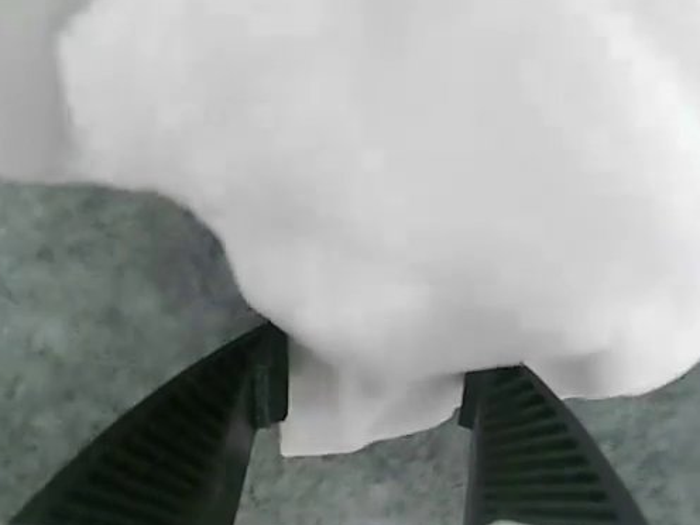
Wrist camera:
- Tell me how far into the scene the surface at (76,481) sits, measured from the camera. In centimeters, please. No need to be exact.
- Around 9 cm
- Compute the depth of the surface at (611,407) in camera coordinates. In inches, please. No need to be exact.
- Around 6 in
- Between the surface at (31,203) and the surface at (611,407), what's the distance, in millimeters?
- Around 132 mm
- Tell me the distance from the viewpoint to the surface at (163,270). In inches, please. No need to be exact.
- Around 5 in
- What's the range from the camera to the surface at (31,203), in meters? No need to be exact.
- Around 0.12 m
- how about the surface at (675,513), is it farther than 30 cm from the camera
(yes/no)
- No
